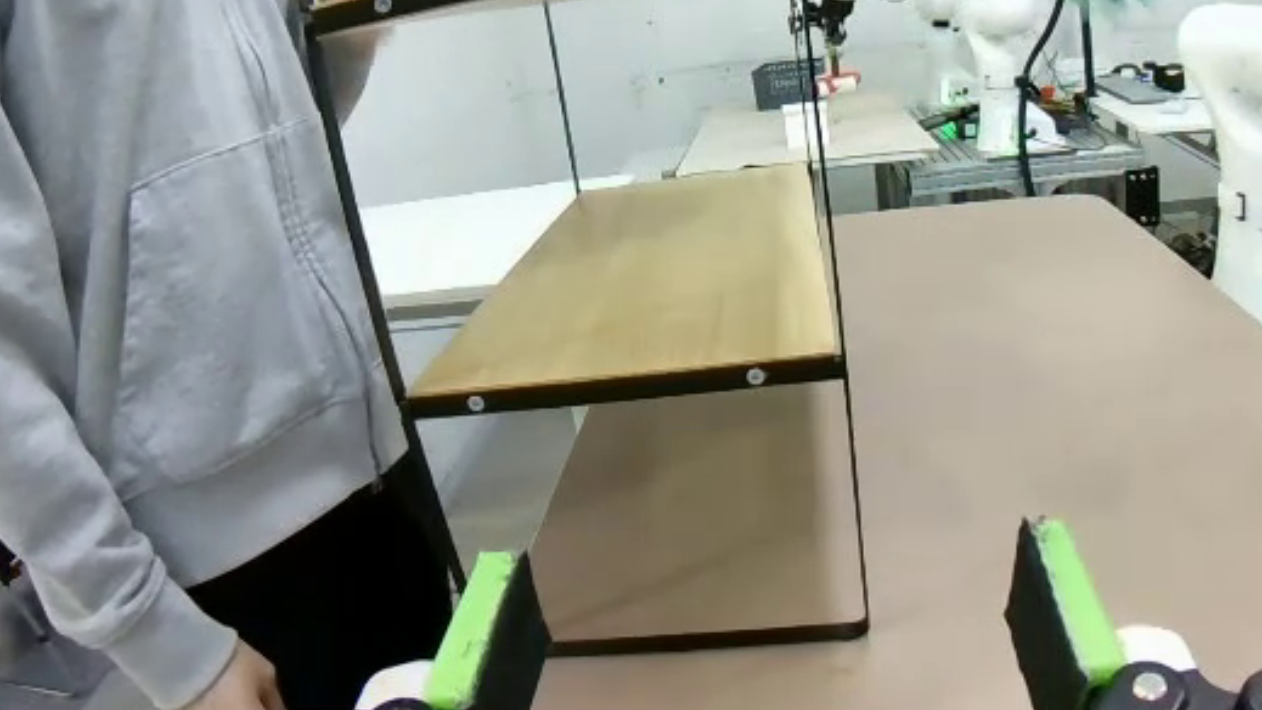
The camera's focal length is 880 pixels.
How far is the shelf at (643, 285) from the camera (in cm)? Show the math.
Actual span: about 19.5 cm
Edge pixels: (479, 305), (826, 263)
Span in pixels = sqrt((826 - 479)^2 + (305 - 263)^2) = 350 px
Distance from the camera = focal length * actual span / span in pixels = 880 * 19.5 / 350 = 49.0 cm
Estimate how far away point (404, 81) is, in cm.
254.1
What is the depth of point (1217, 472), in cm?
49.6
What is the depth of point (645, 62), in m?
3.595
